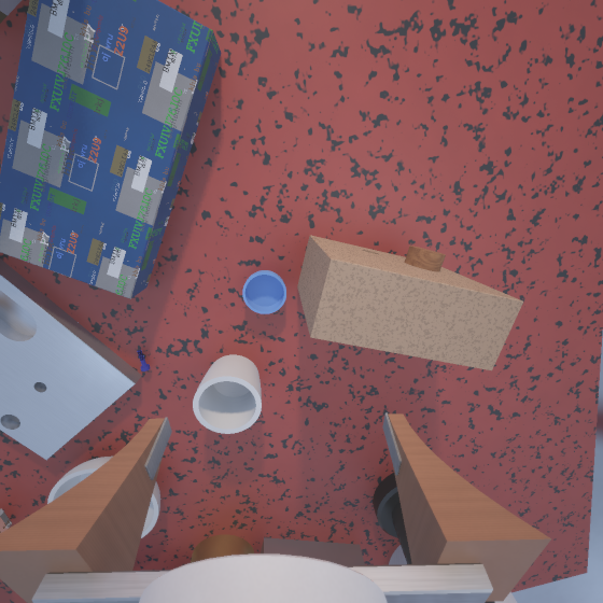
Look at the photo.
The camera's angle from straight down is 19 deg.
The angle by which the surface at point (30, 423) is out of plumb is 90 deg.
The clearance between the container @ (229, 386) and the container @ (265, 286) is 2 in.
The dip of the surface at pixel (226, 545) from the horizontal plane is 90 deg.
